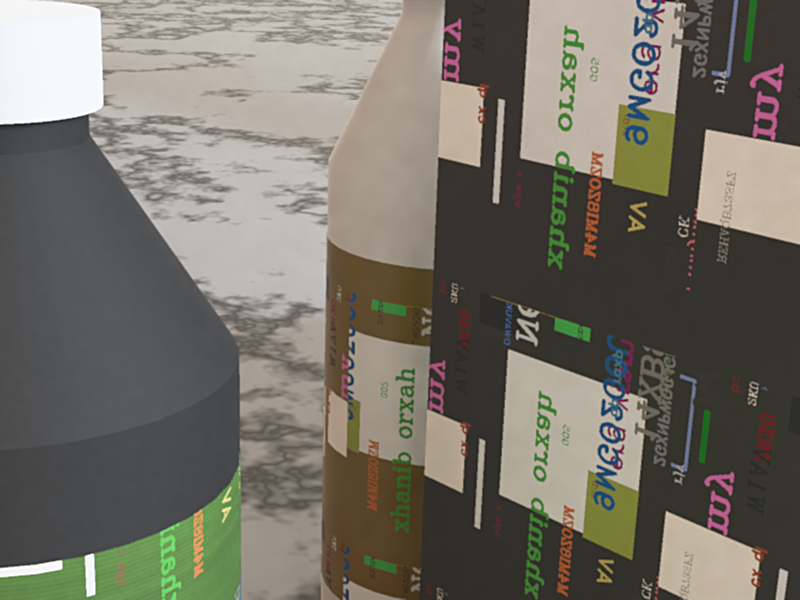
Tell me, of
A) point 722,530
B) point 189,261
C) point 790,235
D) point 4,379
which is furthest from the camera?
point 189,261

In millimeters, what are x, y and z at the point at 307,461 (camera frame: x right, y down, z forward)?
(-31, 53, 441)

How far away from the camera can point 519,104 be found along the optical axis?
243mm

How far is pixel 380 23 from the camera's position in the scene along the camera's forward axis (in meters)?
1.697

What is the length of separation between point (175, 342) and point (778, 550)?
106 millimetres

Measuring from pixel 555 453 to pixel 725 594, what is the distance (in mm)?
41

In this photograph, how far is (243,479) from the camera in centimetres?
42.6

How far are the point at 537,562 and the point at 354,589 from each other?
75 millimetres

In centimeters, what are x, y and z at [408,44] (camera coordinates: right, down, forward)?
(0.2, -5.6, 29.4)

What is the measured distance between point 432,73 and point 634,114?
0.245ft

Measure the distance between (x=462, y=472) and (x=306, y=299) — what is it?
339 millimetres

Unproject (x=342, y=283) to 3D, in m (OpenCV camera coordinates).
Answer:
(-0.013, -0.004, 0.306)

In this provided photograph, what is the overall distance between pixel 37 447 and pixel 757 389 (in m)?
0.115

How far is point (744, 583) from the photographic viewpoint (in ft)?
0.744

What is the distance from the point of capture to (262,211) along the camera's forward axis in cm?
75.6

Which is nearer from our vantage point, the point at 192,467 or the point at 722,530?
the point at 192,467

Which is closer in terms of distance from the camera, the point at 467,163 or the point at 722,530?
the point at 722,530

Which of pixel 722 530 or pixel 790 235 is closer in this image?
pixel 790 235

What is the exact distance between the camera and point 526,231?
0.813 ft

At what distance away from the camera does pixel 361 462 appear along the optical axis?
0.313 meters

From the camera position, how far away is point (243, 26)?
5.300ft

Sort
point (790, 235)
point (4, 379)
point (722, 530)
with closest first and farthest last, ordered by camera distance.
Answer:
point (4, 379) → point (790, 235) → point (722, 530)

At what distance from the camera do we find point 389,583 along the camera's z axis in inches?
12.49
